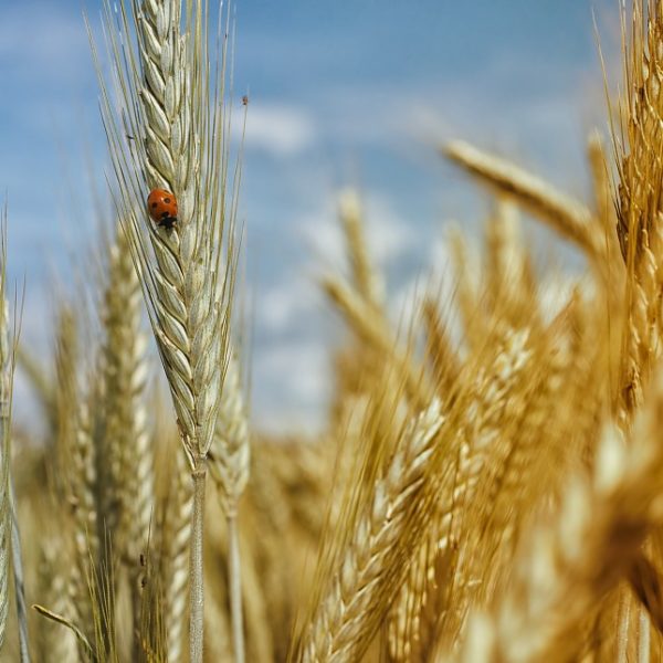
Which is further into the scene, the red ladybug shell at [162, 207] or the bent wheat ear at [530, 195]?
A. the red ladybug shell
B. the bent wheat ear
B
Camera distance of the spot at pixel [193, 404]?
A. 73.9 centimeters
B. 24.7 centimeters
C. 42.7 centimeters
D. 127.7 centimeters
B
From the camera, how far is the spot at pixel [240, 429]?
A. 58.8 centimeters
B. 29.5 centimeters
B
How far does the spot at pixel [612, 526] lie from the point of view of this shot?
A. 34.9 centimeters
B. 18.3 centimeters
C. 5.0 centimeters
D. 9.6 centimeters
B
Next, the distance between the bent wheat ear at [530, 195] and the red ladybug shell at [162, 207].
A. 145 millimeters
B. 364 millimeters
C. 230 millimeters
C
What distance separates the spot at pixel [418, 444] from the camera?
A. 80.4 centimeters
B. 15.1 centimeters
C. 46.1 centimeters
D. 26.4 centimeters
D
